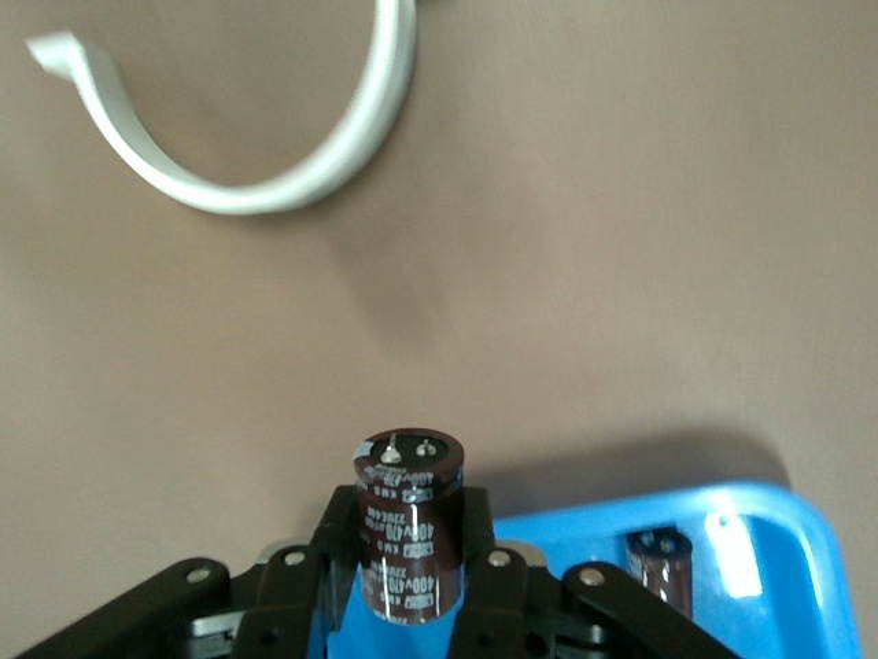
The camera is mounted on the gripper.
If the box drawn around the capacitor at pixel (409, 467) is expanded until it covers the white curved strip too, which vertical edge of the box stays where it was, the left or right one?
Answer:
right
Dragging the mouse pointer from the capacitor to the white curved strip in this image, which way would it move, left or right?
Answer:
left
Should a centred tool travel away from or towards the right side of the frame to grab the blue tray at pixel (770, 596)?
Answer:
towards
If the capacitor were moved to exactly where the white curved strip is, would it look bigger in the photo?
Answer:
no
